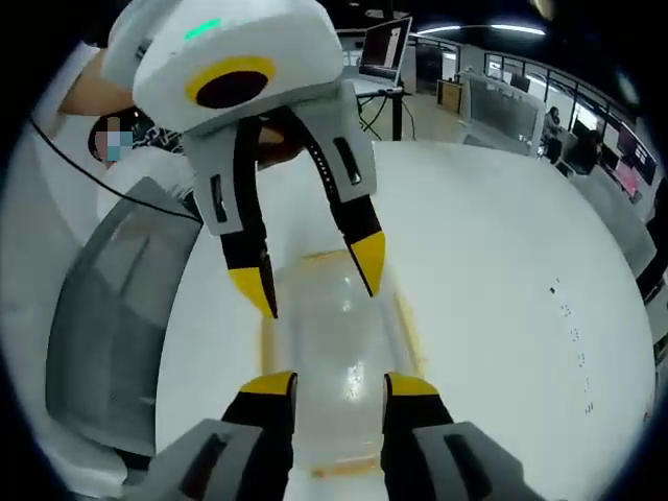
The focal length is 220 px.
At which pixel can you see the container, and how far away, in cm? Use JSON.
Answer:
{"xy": [334, 351], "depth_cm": 21.9}

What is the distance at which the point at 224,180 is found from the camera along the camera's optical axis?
101 mm

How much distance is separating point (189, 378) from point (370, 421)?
0.218 meters

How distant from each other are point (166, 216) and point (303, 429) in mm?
411

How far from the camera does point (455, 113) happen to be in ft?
10.780

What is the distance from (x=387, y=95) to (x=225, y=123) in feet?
1.826

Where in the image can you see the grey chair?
[110, 314]

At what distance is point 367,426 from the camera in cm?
16.7

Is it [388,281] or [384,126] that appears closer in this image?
[388,281]

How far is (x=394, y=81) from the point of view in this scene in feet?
1.380

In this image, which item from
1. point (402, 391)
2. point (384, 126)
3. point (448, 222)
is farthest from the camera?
point (384, 126)

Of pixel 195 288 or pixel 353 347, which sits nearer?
pixel 353 347

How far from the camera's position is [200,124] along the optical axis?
0.072 metres

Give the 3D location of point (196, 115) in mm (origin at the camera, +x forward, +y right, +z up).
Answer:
(60, -56, 62)

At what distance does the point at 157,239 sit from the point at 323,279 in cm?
31.1

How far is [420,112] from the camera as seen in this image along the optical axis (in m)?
3.063

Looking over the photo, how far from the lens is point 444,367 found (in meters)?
0.190

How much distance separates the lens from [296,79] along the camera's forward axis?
0.060 m

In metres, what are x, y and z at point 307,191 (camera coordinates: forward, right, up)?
(0.400, -0.054, 0.143)
